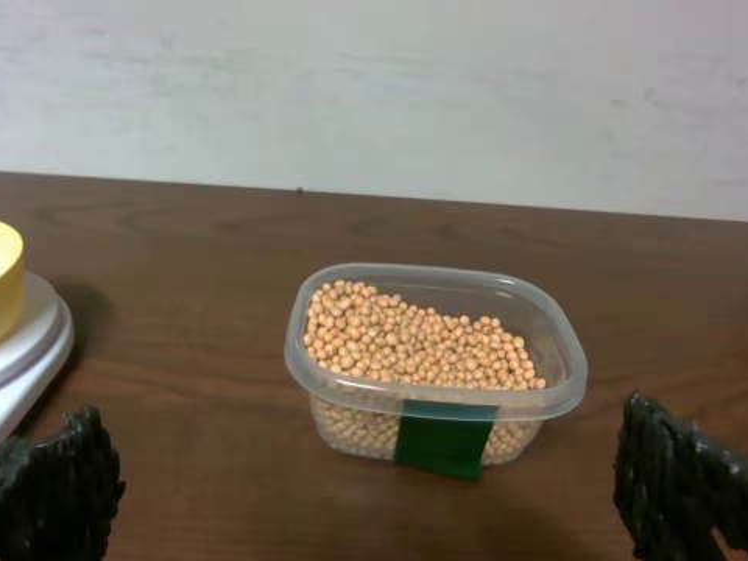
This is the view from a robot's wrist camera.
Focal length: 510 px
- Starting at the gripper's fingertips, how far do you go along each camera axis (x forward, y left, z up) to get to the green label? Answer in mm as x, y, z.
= (171, -46, -52)
